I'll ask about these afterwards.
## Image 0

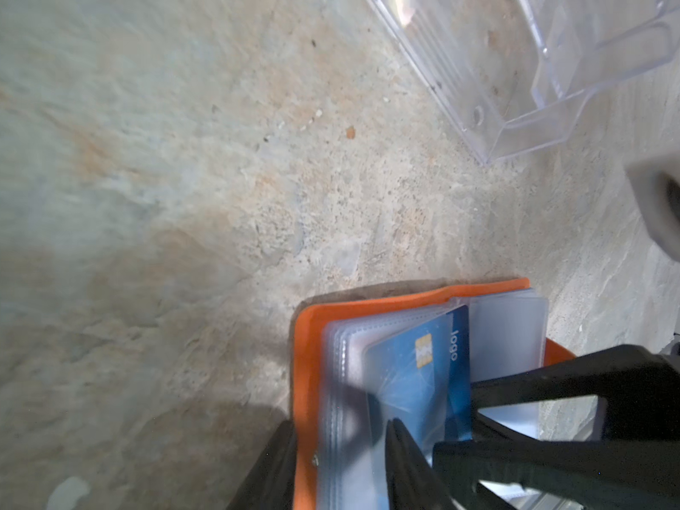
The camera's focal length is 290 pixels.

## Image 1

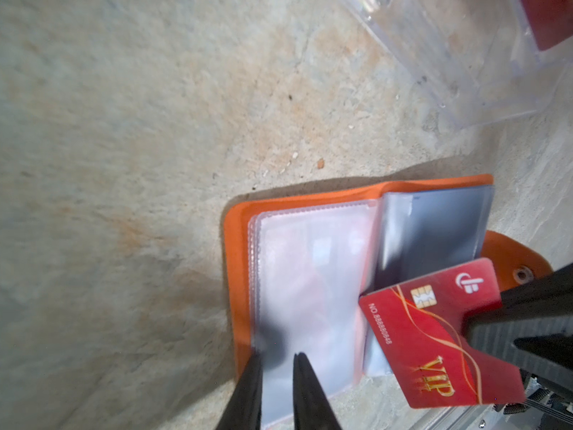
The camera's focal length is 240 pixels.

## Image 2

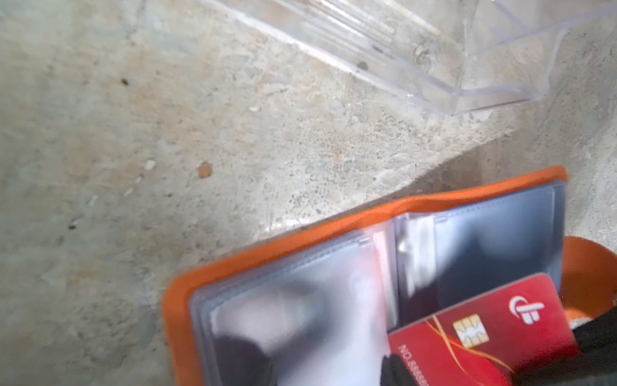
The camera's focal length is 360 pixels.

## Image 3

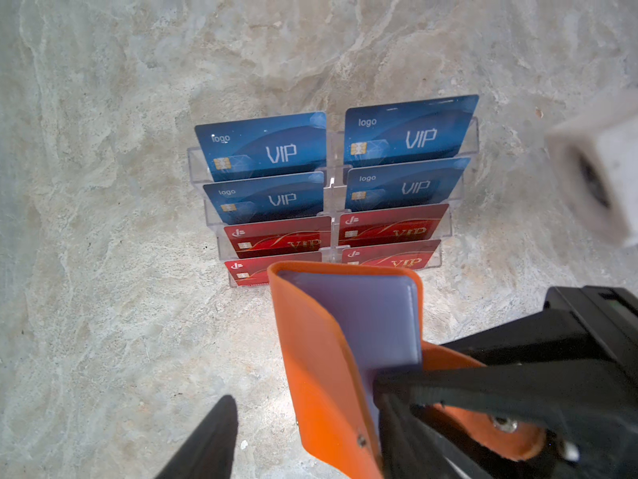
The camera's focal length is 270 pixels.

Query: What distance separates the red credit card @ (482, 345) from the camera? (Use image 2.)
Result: 121 millimetres.
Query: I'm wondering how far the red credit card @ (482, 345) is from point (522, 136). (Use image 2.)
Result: 84 millimetres.
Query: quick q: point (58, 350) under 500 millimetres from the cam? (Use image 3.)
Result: Yep.
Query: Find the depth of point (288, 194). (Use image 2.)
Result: 102 millimetres.
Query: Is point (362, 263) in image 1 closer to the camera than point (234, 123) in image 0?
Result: Nope.
